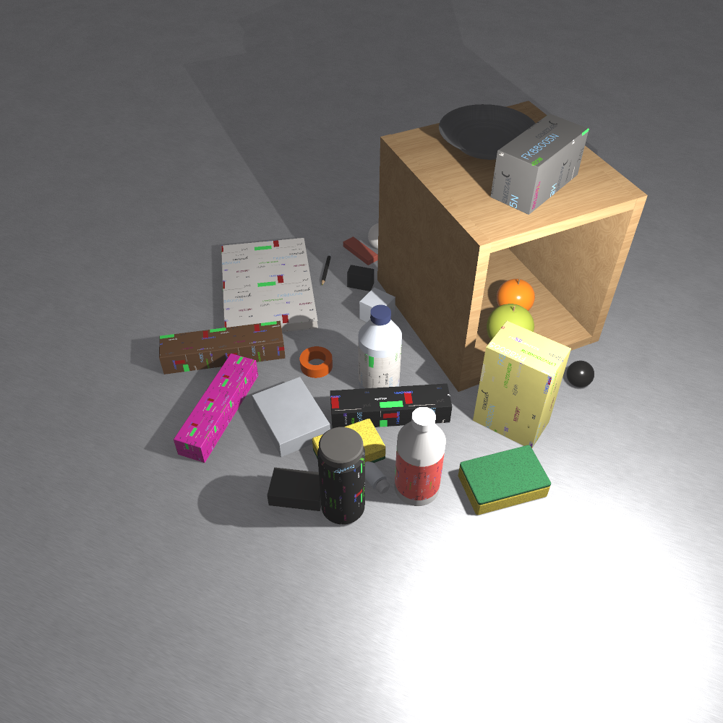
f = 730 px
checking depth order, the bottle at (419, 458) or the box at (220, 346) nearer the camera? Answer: The bottle
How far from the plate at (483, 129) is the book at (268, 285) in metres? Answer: 0.453 m
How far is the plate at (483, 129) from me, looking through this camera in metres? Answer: 1.142 m
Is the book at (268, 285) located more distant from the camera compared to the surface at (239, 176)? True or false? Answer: False
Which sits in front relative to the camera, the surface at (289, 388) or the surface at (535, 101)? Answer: The surface at (289, 388)
